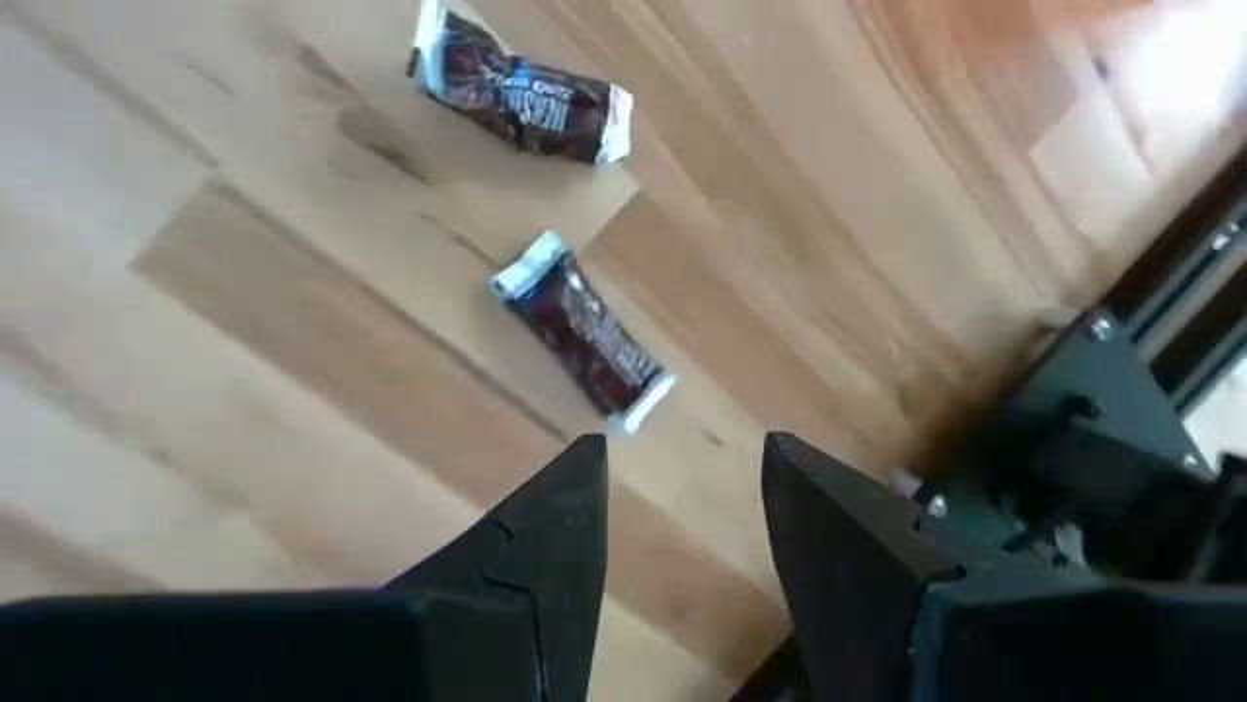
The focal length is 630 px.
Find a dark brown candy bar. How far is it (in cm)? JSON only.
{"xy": [560, 114], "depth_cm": 20.5}
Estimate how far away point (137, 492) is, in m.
0.214
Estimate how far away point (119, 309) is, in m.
0.198
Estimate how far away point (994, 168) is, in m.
0.274
